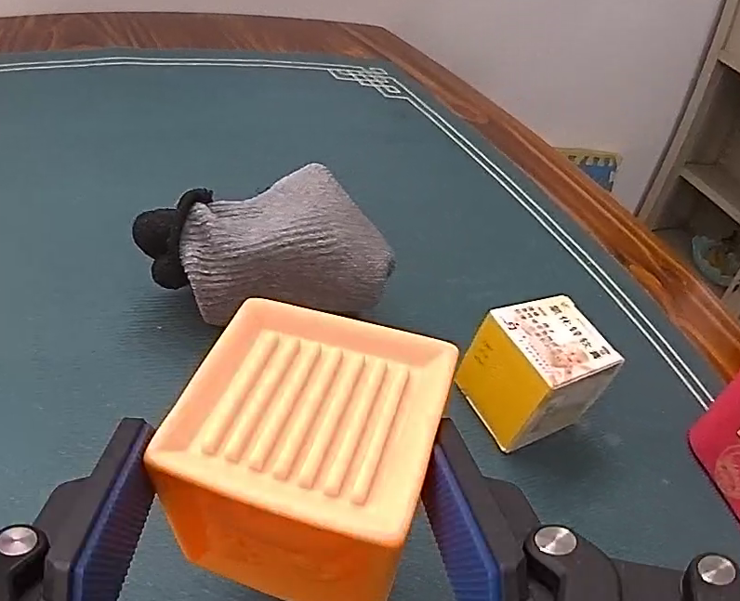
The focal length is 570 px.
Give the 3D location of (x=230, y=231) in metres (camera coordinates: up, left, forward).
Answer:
(0.028, 0.057, 0.227)

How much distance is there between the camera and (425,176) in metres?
0.416

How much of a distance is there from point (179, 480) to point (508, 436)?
0.537 ft

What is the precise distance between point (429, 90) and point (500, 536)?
22.32 inches

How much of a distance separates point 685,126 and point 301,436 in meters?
1.533

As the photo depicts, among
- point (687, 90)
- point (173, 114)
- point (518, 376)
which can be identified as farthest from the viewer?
point (687, 90)

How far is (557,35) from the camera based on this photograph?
0.956 metres

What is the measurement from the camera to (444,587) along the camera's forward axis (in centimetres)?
18.4

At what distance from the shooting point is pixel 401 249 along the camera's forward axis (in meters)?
0.334

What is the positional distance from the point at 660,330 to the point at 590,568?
1.037ft

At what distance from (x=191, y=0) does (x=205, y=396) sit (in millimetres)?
701

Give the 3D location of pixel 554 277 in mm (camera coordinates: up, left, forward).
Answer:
(14, -120, 358)

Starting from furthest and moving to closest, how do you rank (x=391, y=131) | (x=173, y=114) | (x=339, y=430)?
1. (x=391, y=131)
2. (x=173, y=114)
3. (x=339, y=430)

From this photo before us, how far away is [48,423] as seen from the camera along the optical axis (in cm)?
18.6

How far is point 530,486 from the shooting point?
0.227m

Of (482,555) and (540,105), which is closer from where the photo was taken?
(482,555)

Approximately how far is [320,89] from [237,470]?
464 mm

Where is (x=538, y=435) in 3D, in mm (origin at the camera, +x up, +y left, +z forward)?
(-59, -76, 243)

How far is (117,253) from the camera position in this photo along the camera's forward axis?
0.878ft

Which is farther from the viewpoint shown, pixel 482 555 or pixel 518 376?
pixel 518 376

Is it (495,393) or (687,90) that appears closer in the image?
(495,393)

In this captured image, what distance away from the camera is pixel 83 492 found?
0.085m

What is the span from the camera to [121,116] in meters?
0.380
